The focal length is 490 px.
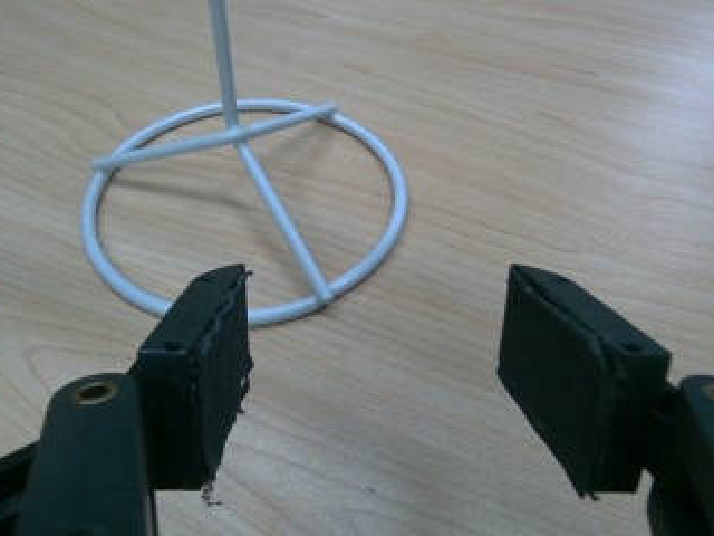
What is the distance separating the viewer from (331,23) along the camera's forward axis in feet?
1.016

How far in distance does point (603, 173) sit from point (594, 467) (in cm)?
18.3

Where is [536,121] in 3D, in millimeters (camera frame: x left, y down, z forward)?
(-91, -74, 250)

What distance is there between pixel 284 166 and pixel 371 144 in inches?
1.64

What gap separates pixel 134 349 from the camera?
0.155m

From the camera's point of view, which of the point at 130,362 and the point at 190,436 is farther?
the point at 130,362

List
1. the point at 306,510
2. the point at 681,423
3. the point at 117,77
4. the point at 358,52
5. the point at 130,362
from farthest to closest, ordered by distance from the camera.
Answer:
the point at 358,52, the point at 117,77, the point at 130,362, the point at 306,510, the point at 681,423

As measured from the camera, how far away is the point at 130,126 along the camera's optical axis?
0.759 feet

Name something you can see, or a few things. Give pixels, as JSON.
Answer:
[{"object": "white wire rack", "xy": [246, 202]}]

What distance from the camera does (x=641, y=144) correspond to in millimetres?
242

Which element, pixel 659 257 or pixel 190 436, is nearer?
pixel 190 436

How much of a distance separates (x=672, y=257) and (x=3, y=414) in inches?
9.47

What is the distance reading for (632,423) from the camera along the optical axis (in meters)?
0.073

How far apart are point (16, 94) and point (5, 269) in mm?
126

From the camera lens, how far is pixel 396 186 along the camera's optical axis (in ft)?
0.674

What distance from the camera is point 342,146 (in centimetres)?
22.9

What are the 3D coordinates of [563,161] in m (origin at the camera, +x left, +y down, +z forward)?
(-0.096, -0.049, 0.230)

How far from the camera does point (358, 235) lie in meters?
0.193
